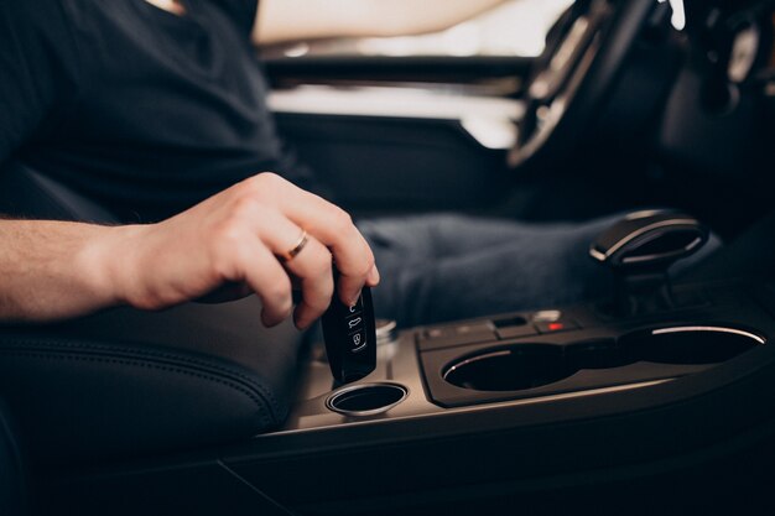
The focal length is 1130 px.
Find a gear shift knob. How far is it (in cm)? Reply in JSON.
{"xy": [646, 256], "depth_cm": 81.7}
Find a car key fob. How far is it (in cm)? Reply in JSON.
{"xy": [350, 338], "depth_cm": 73.1}
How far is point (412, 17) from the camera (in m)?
1.206
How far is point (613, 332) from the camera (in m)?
0.792
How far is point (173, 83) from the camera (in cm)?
90.9
